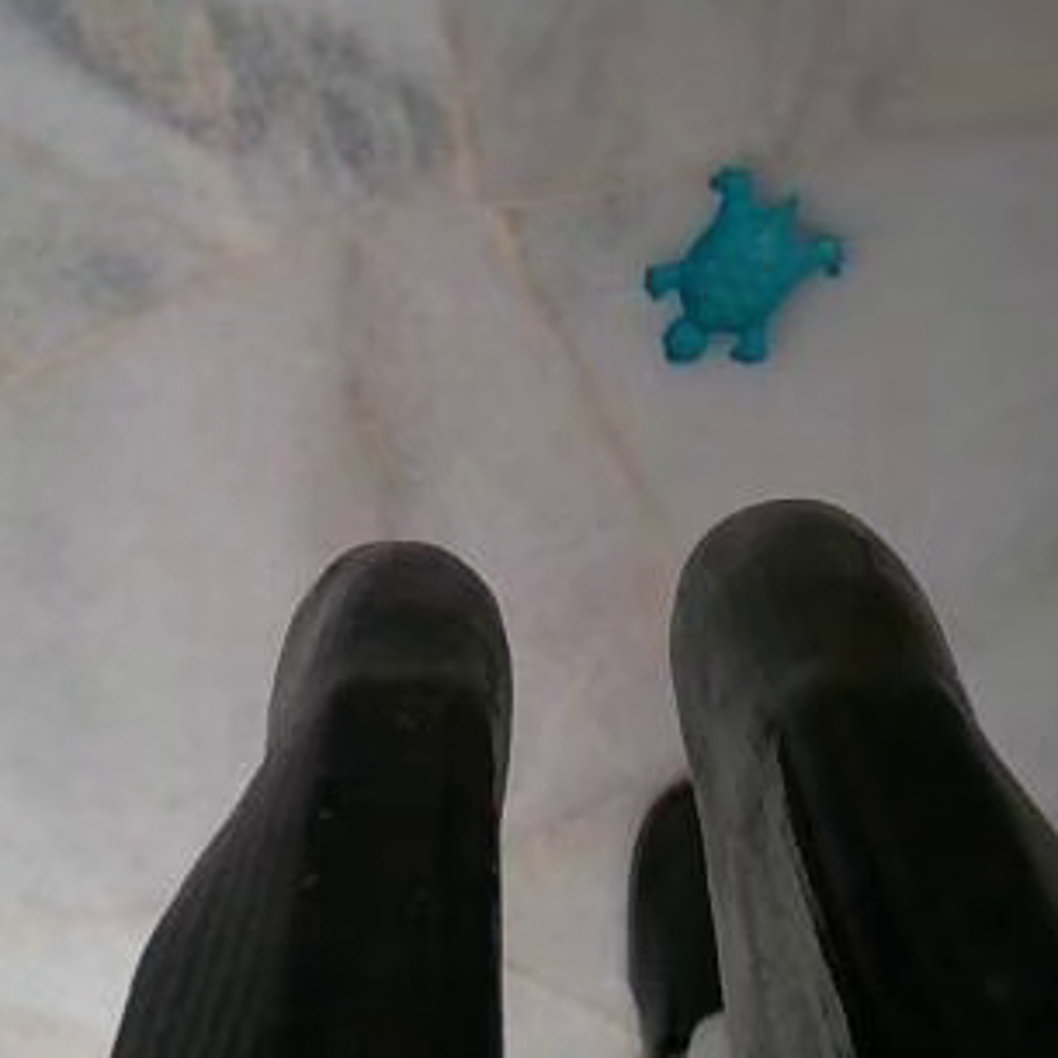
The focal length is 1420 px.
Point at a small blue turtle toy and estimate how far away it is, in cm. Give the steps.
Pixel: (751, 254)
Edges: (667, 351), (797, 202)
Span in the image = √((797 − 667)² + (351 − 202)²) = 198 px
Real span ≈ 9.3 cm
Distance from the camera = focal length × real span / span in the image = 1420 × 9.3 / 198 = 66.7 cm
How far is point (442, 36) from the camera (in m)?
0.69
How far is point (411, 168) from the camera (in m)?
0.68
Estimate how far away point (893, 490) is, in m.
0.66
